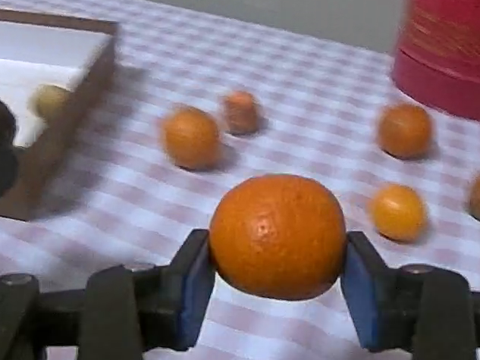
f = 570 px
**Question:** What does the orange at (277, 233) measure across? Roughly is fine. Write numbers in words.
**Answer:** thirty-three millimetres

**Question:** i need the depth for the orange at (277, 233)
Roughly is fine. Write numbers in words.
**Answer:** one hundred thirty-one millimetres

